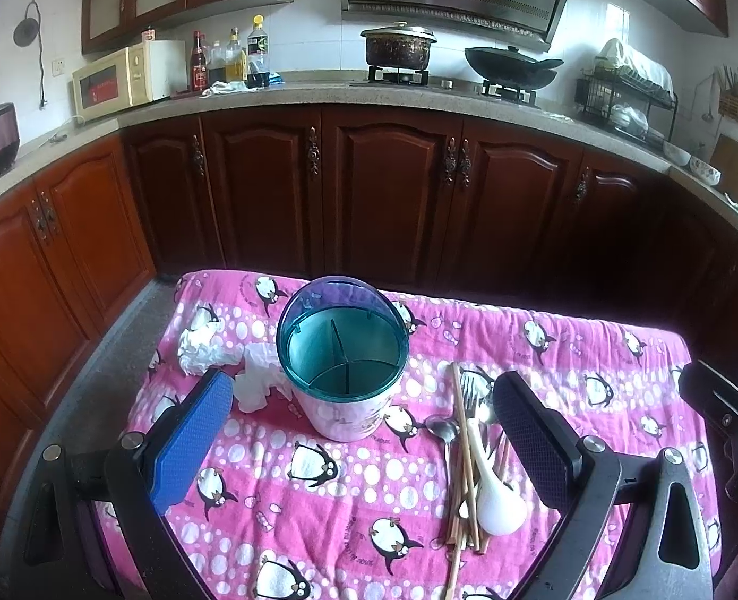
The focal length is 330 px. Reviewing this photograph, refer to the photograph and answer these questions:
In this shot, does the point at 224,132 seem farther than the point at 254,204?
No

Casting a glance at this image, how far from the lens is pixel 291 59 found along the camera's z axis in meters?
1.130

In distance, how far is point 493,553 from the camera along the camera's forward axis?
9.32 inches

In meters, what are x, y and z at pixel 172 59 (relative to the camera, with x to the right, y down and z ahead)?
(-0.869, -1.060, 0.959)

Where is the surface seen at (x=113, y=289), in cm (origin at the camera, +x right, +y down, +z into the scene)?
(-99.4, -3.2, 99.0)

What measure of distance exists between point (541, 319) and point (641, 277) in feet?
3.139

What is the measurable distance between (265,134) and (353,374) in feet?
2.773

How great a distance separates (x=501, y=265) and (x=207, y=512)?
1088 millimetres

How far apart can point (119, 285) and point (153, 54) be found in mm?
972

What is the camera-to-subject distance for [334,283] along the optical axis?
327 mm

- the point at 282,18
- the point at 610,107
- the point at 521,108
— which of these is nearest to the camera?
the point at 521,108

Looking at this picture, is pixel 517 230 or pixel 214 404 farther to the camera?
pixel 517 230

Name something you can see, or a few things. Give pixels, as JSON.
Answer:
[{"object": "caddy", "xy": [343, 360]}]

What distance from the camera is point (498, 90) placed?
3.078 feet

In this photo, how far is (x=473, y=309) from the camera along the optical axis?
17.06 inches

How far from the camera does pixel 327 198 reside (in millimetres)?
988

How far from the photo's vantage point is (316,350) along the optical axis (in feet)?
1.101

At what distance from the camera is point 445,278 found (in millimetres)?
1144
